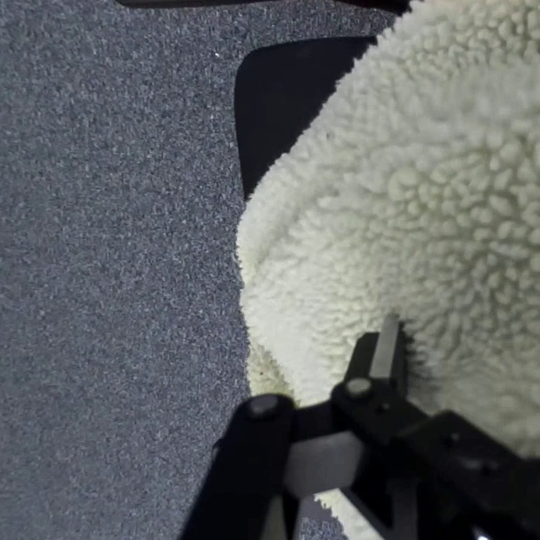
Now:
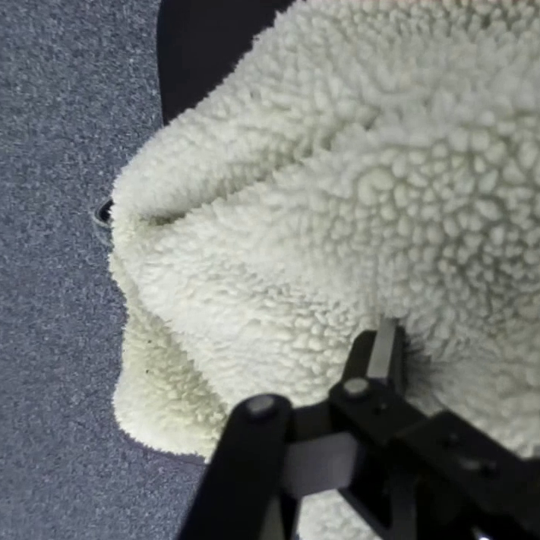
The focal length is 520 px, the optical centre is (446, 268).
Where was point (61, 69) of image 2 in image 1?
[150, 129]
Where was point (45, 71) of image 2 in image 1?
[138, 132]
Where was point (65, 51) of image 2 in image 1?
[155, 112]
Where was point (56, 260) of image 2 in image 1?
[144, 304]
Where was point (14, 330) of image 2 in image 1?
[107, 370]
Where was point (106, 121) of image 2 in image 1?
[189, 174]
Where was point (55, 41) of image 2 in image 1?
[146, 104]
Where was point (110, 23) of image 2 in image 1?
[193, 85]
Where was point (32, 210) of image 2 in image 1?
[124, 259]
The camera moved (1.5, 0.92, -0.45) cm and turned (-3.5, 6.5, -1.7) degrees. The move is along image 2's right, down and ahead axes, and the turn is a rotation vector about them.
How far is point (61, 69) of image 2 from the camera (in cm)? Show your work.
Same point in image 1: (150, 129)
Lens distortion: small
Corrected for the turn = (150, 129) rotated by (3.5, -6.5, 1.7) degrees = (64, 72)
Disparity in x = 64 - 61 = 3 px, too small to triangulate
Depth ≈ 127.7 cm
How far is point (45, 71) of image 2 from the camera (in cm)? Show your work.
Same point in image 1: (138, 132)
Lens distortion: small
Corrected for the turn = (138, 132) rotated by (3.5, -6.5, 1.7) degrees = (50, 74)
Disparity in x = 50 - 45 = 5 px, too small to triangulate
Depth ≈ 128.7 cm
